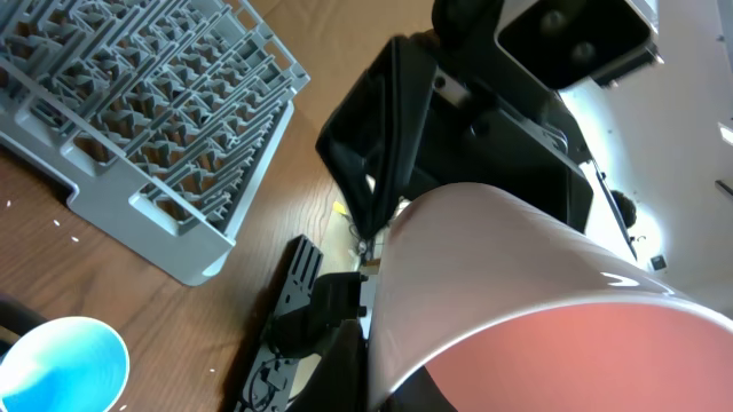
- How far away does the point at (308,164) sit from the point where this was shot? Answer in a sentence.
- In camera coordinates, the point at (308,164) has a depth of 834mm.
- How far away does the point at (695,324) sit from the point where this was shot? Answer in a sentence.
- In camera coordinates, the point at (695,324) has a depth of 67mm.
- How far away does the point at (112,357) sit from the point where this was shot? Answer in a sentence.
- In camera coordinates, the point at (112,357) has a depth of 287mm.
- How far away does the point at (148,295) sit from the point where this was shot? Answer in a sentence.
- In camera coordinates, the point at (148,295) has a depth of 411mm.
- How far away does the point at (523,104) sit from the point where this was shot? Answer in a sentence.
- In camera coordinates, the point at (523,104) has a depth of 177mm.
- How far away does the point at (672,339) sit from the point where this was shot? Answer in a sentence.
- In camera coordinates, the point at (672,339) has a depth of 78mm.
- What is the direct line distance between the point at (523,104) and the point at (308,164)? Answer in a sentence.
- The straight-line distance between the point at (523,104) and the point at (308,164) is 691mm.
